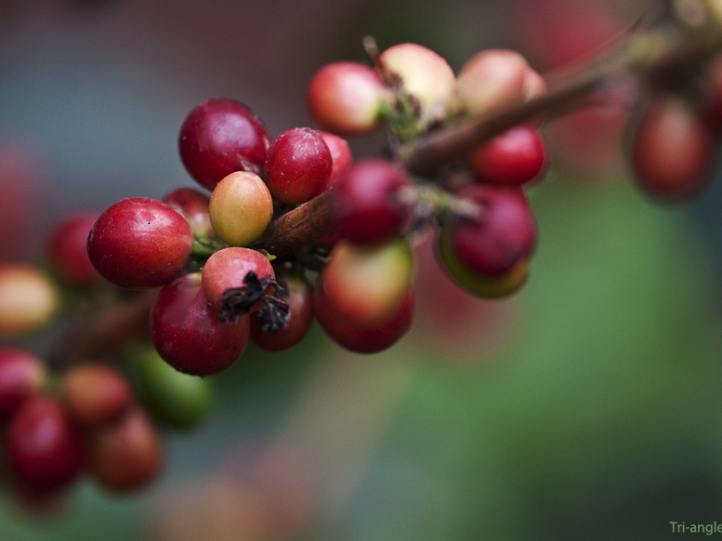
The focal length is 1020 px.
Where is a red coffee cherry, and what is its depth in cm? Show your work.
Location: (672, 150)
Edges: (669, 98), (675, 199)
Span in the image = √((675 − 669)² + (199 − 98)²) = 101 px
True span ≈ 1.5 cm
Distance from the camera = focal length × true span ÷ span in the image = 1020 × 1.5 ÷ 101 = 15.1 cm
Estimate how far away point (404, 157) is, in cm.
13.6
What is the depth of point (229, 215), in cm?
13.8
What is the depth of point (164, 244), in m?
0.138
